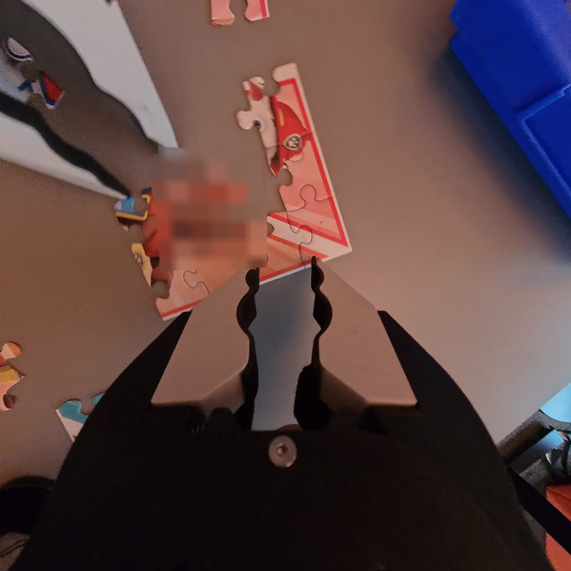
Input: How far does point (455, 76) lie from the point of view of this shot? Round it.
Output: Around 6 inches
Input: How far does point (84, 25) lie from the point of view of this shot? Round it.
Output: Around 3 inches
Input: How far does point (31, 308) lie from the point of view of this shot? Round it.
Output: Around 6 inches
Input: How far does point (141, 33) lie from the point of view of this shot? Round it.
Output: Around 5 inches
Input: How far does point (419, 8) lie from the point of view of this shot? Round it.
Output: Around 6 inches
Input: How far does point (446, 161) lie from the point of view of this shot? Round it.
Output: Around 6 inches
